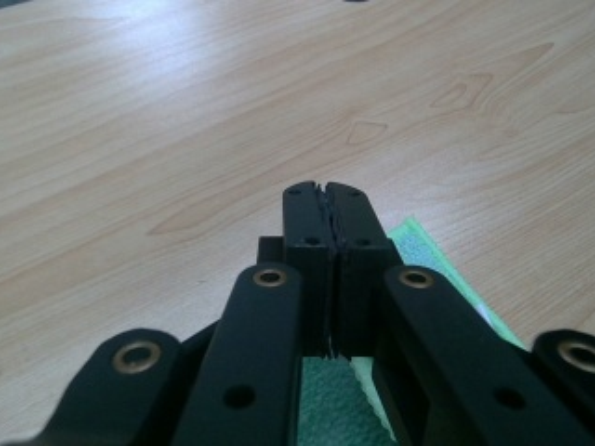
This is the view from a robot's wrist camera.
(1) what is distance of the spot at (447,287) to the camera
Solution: 7.6 cm
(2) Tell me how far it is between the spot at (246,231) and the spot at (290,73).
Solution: 12.1 cm
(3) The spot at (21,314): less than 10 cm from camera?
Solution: No
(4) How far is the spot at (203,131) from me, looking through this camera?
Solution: 24.0 cm
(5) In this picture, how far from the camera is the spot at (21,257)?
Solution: 19.4 cm
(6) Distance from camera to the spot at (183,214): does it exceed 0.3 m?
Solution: No
